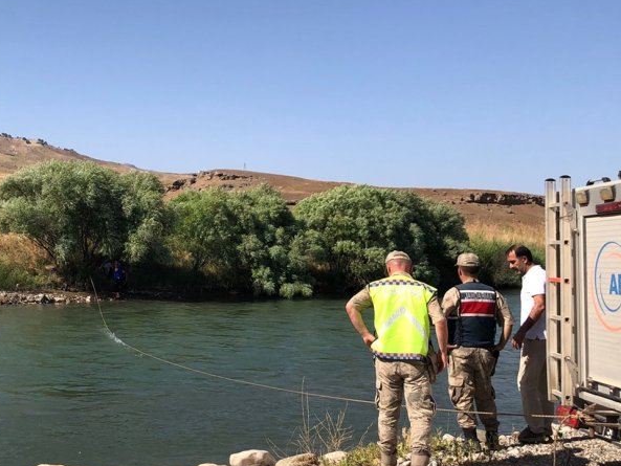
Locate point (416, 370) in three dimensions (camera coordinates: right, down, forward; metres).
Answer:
(1.00, 1.29, 6.25)

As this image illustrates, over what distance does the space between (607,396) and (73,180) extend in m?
28.4

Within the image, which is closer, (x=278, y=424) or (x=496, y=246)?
(x=278, y=424)

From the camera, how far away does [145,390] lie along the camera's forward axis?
44.7 ft

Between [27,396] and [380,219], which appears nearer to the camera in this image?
[27,396]

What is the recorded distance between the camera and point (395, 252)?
6788 millimetres

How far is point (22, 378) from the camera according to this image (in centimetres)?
1457

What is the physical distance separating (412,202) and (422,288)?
3654 cm

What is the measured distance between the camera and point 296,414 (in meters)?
11.8

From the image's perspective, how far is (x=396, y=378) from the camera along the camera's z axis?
6.35m

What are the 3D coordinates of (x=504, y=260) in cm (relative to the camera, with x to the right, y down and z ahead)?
(1260, 177, 4308)

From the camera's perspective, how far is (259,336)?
21318 millimetres

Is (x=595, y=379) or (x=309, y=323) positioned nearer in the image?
(x=595, y=379)

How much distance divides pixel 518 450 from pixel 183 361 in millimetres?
11062

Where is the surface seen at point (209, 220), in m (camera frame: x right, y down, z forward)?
(-5.15, -0.64, 34.66)

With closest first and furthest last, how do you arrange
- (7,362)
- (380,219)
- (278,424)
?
(278,424), (7,362), (380,219)

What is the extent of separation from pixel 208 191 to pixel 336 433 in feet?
94.5

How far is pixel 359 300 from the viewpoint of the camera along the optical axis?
6546mm

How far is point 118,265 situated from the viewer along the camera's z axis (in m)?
31.9

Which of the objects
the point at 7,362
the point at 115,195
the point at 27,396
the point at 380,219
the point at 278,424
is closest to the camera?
the point at 278,424

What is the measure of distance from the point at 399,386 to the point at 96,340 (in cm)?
1491

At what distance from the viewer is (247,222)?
35619 millimetres

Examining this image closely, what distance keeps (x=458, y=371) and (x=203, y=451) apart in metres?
4.40
